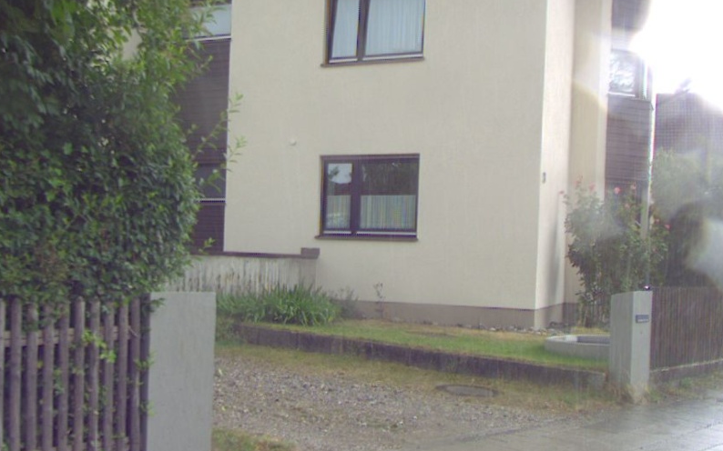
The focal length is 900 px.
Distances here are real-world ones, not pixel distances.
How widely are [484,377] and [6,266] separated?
22.4 ft

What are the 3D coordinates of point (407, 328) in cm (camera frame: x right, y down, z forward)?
(64, 142, 1296)

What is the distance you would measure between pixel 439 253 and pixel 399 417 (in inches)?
291

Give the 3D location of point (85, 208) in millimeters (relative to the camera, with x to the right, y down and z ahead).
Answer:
(-1590, -99, 5062)

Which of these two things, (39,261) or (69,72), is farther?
(69,72)

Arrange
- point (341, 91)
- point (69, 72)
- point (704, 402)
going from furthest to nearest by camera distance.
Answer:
point (341, 91) > point (704, 402) > point (69, 72)

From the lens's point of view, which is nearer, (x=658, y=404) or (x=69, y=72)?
(x=69, y=72)

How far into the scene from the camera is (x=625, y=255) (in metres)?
16.2

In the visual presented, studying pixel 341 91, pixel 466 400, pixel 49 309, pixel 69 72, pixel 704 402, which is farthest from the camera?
pixel 341 91

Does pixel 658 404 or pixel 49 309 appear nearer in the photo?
pixel 49 309

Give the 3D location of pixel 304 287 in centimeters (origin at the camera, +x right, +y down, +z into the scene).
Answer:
(-94, 97, 1463)

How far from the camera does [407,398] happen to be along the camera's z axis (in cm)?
904

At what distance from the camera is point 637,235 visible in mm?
16071

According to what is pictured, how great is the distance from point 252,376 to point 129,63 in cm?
503

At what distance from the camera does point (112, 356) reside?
5001 mm

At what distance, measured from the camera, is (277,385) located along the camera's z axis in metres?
9.26

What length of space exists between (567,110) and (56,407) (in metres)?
14.2

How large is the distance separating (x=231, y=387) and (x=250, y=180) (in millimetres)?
7927

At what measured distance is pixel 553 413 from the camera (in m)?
8.73

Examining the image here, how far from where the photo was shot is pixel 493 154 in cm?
1506

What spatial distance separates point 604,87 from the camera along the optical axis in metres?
18.5

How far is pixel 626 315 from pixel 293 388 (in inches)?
145

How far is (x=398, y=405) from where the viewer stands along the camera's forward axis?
28.7 feet
